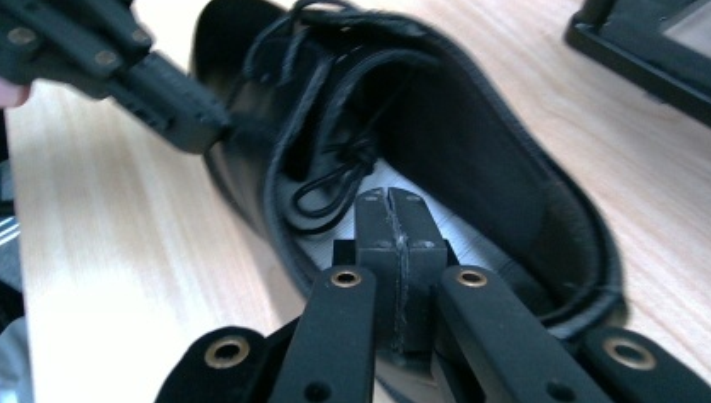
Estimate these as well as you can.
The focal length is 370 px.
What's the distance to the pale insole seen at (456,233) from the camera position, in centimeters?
18

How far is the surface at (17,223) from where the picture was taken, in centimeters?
26

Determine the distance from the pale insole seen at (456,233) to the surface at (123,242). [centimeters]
19

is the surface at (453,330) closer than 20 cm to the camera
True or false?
true

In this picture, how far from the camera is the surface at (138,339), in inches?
7

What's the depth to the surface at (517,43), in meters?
0.24

